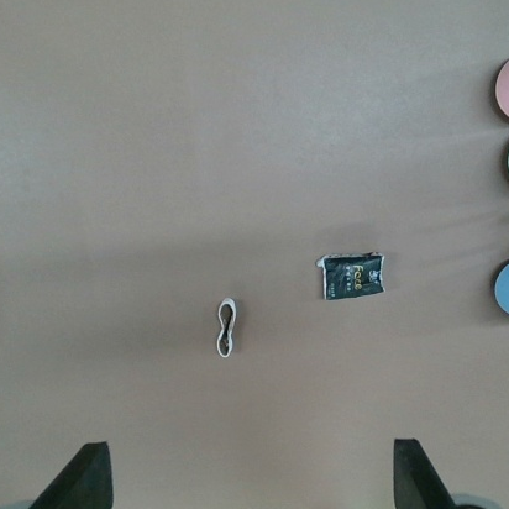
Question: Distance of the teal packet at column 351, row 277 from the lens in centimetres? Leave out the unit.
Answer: 58.6

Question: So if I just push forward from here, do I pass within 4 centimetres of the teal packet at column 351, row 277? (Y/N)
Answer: N

